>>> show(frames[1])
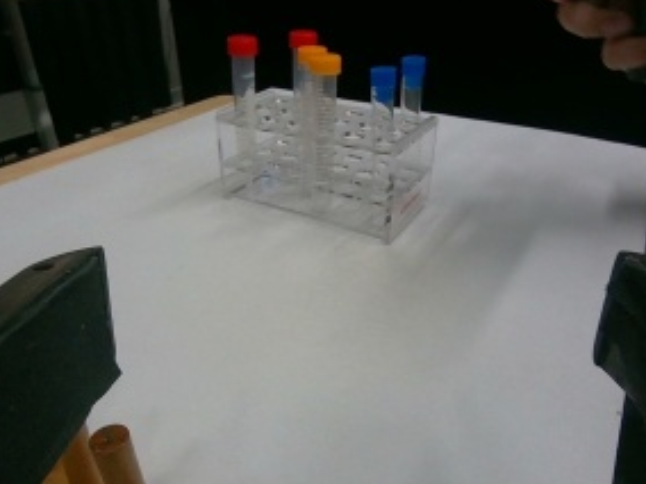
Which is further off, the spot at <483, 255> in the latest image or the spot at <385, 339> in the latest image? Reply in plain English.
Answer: Looks like the spot at <483, 255> in the latest image.
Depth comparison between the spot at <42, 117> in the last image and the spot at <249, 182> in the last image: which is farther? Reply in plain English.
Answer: Looks like the spot at <42, 117> in the last image.
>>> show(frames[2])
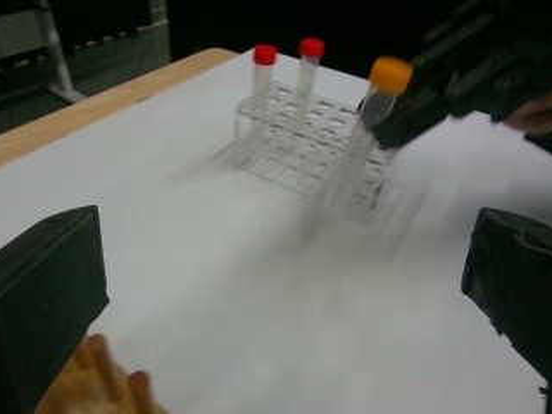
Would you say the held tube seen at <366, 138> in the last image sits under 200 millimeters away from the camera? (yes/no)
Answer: no
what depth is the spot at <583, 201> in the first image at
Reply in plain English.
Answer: It's 417 millimeters away.
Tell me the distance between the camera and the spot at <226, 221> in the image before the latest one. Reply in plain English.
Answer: About 385 millimeters from the camera.
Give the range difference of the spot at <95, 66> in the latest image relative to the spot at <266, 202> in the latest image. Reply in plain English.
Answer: 1691 millimeters behind.
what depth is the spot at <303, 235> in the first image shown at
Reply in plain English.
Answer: Its depth is about 367 millimeters.
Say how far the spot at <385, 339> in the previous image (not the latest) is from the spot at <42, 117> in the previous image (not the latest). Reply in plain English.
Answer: 1812 millimeters
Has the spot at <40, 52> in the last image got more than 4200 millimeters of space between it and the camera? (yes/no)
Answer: no
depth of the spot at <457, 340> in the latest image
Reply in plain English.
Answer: Around 277 millimeters.
